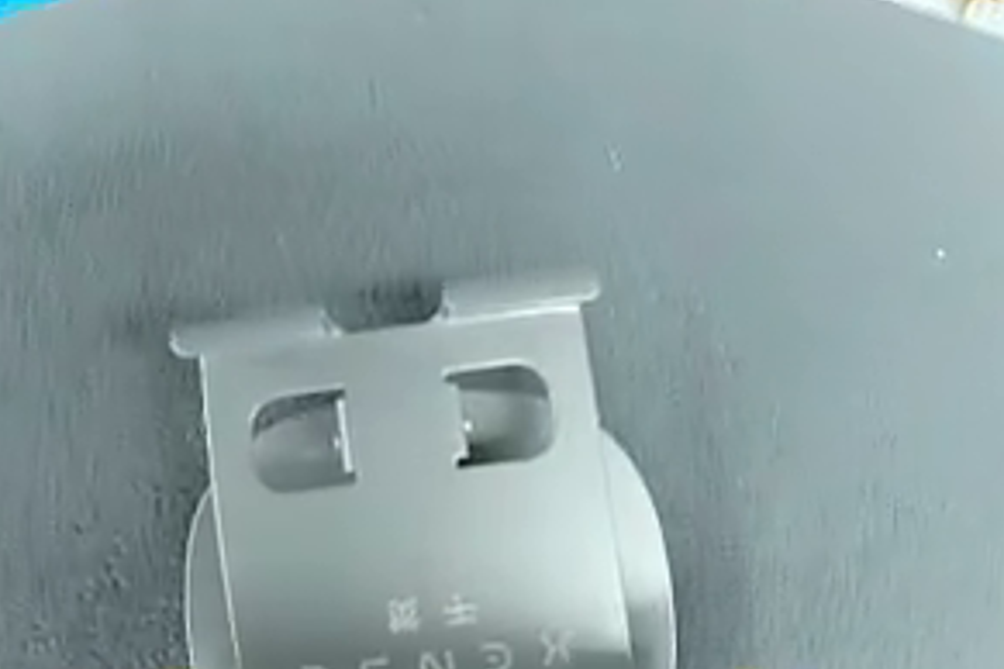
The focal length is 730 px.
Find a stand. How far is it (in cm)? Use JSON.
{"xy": [426, 556], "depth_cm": 10.3}
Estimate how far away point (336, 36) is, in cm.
13.0
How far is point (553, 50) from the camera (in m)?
0.131
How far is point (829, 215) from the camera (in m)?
0.131
